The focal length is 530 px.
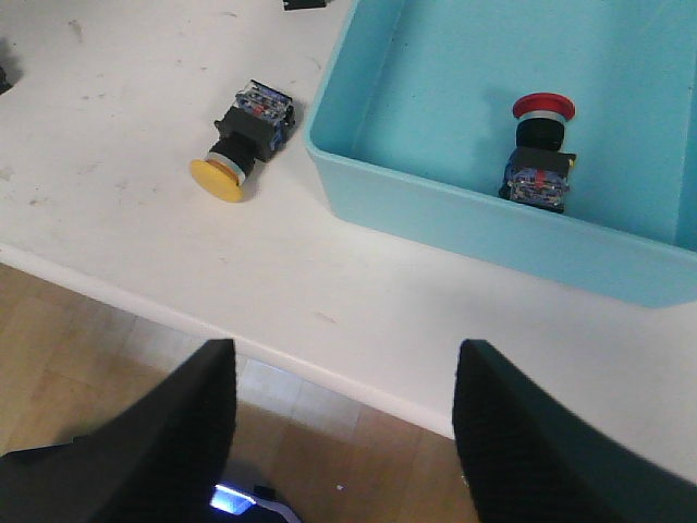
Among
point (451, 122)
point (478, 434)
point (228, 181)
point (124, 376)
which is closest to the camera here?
point (478, 434)

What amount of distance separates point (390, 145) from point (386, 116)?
23mm

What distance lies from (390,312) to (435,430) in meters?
0.075

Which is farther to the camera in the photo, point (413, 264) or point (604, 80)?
point (604, 80)

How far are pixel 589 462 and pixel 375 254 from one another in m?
0.284

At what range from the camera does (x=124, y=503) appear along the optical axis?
2.37 inches

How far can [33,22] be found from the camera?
403 millimetres

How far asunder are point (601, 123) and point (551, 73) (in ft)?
0.168

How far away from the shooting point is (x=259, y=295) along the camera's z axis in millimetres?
345

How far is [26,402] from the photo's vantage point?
1.018 meters

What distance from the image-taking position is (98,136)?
378 mm

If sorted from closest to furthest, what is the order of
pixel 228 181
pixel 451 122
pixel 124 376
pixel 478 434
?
pixel 478 434
pixel 228 181
pixel 451 122
pixel 124 376

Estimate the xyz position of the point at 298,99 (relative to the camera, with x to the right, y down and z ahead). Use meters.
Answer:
(-0.034, -0.109, 0.393)

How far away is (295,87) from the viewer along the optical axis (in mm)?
396

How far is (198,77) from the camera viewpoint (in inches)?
15.63

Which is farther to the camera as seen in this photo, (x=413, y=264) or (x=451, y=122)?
(x=451, y=122)

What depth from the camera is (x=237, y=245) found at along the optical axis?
1.167 feet

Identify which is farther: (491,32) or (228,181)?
(491,32)

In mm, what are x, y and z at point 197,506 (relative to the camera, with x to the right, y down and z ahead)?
(-20, 35, 73)

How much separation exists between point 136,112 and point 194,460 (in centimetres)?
36.2

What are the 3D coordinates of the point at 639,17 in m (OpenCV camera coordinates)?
(0.220, -0.172, 0.403)

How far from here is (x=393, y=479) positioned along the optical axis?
995 millimetres

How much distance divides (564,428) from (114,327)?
3.633 ft
